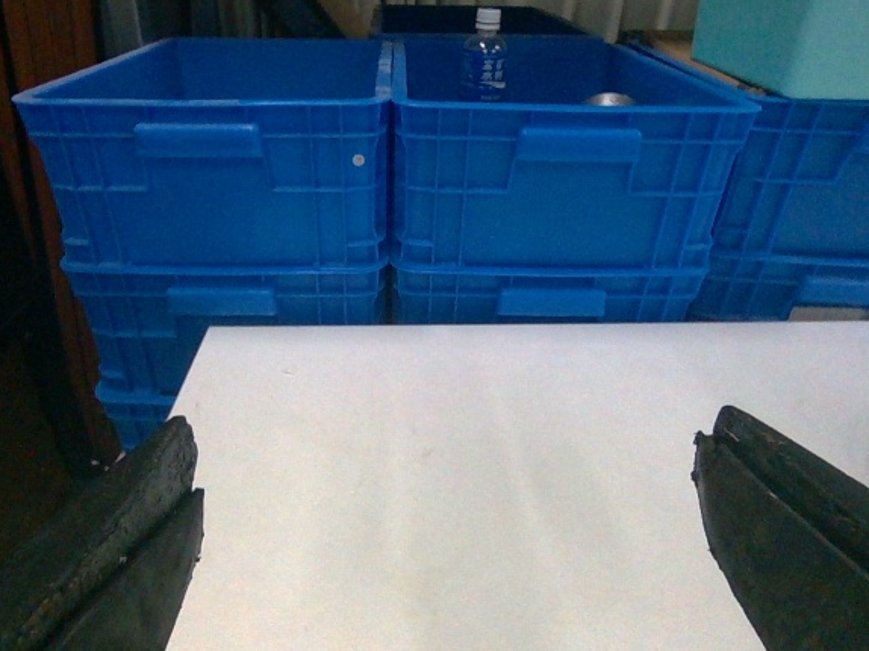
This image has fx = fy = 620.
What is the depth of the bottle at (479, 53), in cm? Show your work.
True size ≈ 5.5 cm
Edge pixels: (461, 53), (504, 55)
Apparent size = sqrt((504 - 461)^2 + (55 - 53)^2) = 43 px
Depth = focal length * true size / apparent size = 620 * 5.5 / 43 = 79.3 cm
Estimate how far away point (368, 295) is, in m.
0.596
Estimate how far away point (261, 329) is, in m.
0.589
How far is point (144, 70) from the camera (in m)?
0.737
